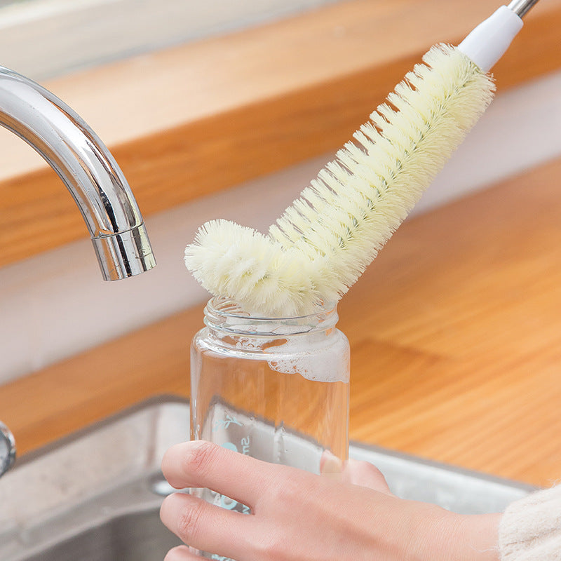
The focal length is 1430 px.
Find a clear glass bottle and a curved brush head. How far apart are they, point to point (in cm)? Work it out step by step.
Clear glass bottle: pixel (271, 386), depth ≈ 59.3 cm
Curved brush head: pixel (349, 196), depth ≈ 57.0 cm
Difference in the image plane ≈ 8.4 cm
Depth difference = 59.3 − 57.0 = 2.3 cm
Distance = √(difference in the image plane² + depth difference²) = √(8.4² + 2.3²) = 8.7 cm
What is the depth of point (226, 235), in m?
0.566
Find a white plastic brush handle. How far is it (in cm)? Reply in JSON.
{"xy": [491, 38], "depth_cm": 57.7}
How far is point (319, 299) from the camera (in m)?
0.575
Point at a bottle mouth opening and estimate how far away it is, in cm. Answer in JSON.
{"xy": [265, 326], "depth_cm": 57.3}
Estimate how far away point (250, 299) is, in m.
0.562
